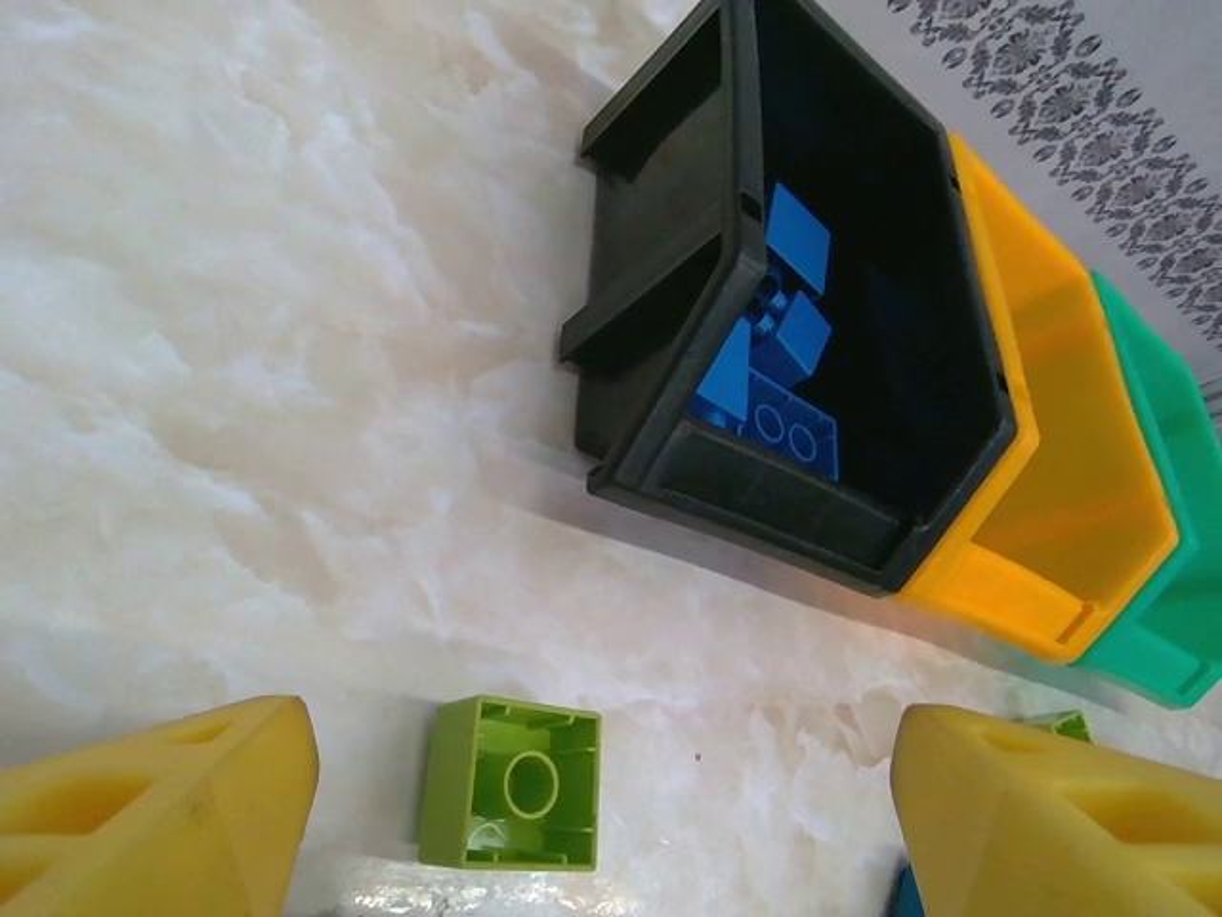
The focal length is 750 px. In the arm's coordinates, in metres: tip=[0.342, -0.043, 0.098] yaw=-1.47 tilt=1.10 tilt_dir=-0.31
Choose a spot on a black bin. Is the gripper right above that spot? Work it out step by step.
Black bin: pixel (757, 96)
Where the gripper would land: (346, 786)
Gap right in the image ≈ 0.048 m
Gap up in the image ≈ 0.165 m
Image right, in the arm's axes = (cos(yaw), sin(yaw)) = (cos(-1.47), sin(-1.47)) = (0.101, -0.995)
Image up, in the arm's axes = (-sin(yaw), cos(yaw)) = (0.995, 0.101)
Move = gap right · image right + gap up · image up = 0.048 · (0.101, -0.995) + 0.165 · (0.995, 0.101) = (0.169, -0.031) m
Goal = tip + move = (0.342, -0.043) + (0.169, -0.031) = (0.511, -0.074) m
Length of the move = √(0.169² + (-0.031)²) = 0.172 m
Lined up (within 0.02 m)? 0.172 ≥ 0.02, so no
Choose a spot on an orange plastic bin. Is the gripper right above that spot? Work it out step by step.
Orange plastic bin: pixel (1058, 539)
Where the gripper would land: (346, 786)
Gap right in the image ≈ 0.269 m
Gap up in the image ≈ 0.109 m
Image right, in the arm's axes = (cos(yaw), sin(yaw)) = (cos(-1.47), sin(-1.47)) = (0.101, -0.995)
Image up, in the arm's axes = (-sin(yaw), cos(yaw)) = (0.995, 0.101)
Move = gap right · image right + gap up · image up = 0.269 · (0.101, -0.995) + 0.109 · (0.995, 0.101) = (0.136, -0.257) m
Goal = tip + move = (0.342, -0.043) + (0.136, -0.257) = (0.478, -0.300) m
Length of the move = √(0.136² + (-0.257)²) = 0.291 m
Lined up (within 0.02 m)? 0.291 ≥ 0.02, so no
